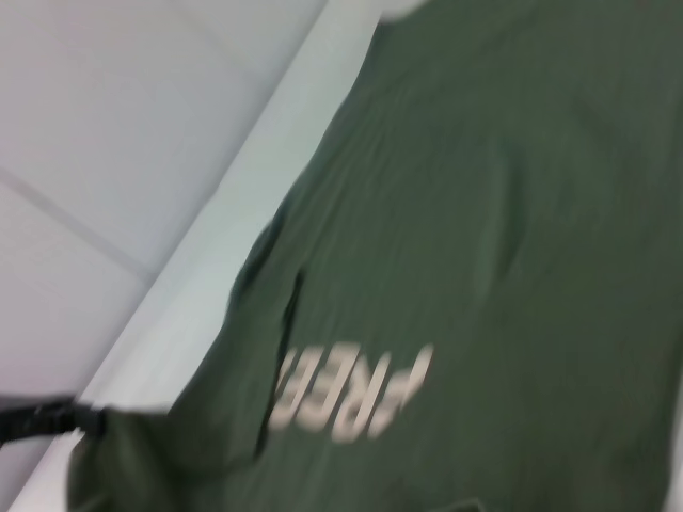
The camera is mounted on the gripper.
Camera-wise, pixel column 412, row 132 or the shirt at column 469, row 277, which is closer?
The shirt at column 469, row 277

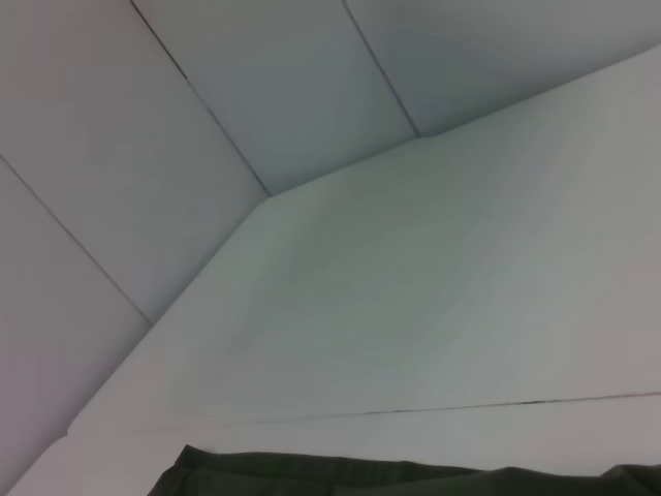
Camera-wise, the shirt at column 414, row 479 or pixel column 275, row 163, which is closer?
The shirt at column 414, row 479

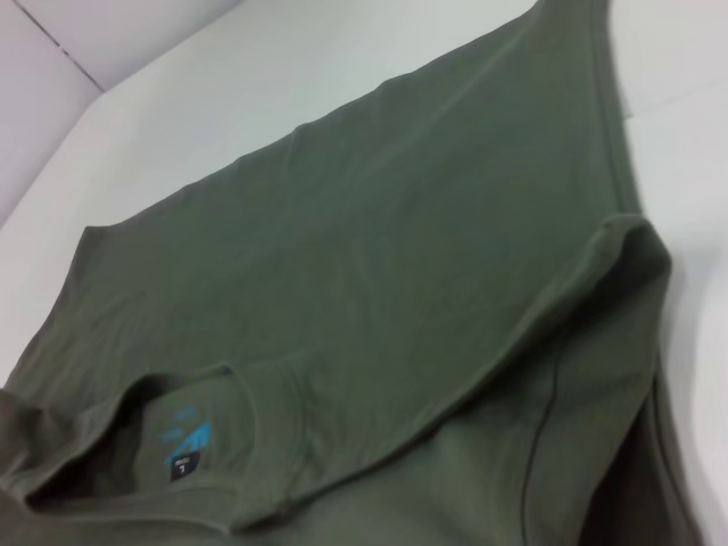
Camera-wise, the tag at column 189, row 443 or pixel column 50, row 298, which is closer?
The tag at column 189, row 443

